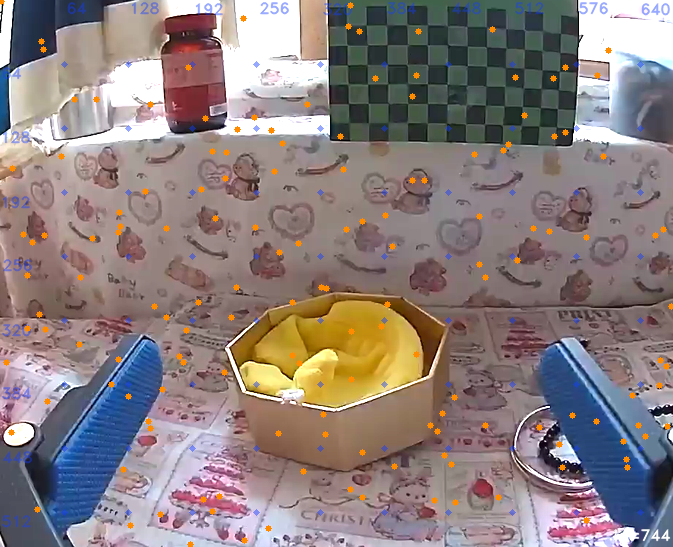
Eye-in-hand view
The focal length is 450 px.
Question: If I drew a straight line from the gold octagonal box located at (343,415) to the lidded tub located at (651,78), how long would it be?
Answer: roughly 14 in

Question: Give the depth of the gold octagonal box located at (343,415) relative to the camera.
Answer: roughly 8 in

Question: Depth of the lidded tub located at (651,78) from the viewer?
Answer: roughly 11 in

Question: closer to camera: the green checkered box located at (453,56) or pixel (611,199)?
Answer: the green checkered box located at (453,56)

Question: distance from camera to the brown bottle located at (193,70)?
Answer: roughly 13 in

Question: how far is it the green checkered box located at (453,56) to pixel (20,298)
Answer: roughly 19 in

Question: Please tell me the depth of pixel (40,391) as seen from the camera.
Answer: roughly 10 in

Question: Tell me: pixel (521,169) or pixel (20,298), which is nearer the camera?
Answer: pixel (521,169)

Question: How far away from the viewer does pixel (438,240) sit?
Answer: roughly 14 in

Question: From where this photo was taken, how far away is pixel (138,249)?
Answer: roughly 15 in

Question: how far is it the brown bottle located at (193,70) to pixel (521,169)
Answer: roughly 11 in

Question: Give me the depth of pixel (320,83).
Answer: roughly 16 in

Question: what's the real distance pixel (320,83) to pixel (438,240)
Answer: roughly 8 in

